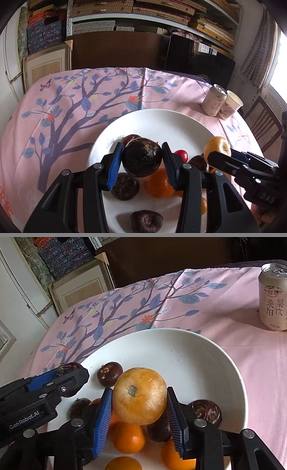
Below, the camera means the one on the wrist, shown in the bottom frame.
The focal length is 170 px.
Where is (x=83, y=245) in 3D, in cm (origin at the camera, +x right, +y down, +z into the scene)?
(-46.3, -83.0, 101.8)

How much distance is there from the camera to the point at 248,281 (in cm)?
29.1

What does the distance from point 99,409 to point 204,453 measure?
0.06 m

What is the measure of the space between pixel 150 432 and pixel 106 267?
1096 mm

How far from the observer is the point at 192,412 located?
3.43 inches

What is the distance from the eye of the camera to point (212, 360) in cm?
18.8

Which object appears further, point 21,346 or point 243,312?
point 21,346

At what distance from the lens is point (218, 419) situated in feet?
0.45

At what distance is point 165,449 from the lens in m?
0.13

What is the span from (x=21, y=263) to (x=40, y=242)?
26.7cm

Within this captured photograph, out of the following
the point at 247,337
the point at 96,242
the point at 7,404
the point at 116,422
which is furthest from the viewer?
the point at 96,242

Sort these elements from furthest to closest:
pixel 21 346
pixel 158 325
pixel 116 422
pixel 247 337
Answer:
1. pixel 21 346
2. pixel 158 325
3. pixel 247 337
4. pixel 116 422

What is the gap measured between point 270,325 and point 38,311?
1.54 m

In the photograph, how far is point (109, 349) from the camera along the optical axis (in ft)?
0.89

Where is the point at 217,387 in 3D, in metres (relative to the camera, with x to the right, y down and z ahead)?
(0.084, 0.039, 0.172)

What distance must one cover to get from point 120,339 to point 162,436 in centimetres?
17.4

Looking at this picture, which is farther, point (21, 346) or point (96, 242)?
point (21, 346)

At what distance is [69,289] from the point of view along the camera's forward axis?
3.866 ft

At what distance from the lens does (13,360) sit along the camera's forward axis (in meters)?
1.00

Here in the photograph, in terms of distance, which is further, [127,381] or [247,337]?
[247,337]

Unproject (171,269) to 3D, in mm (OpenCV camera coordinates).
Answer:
(180, -523, 937)

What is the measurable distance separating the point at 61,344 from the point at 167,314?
309mm

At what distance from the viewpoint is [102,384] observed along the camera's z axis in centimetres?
23.6
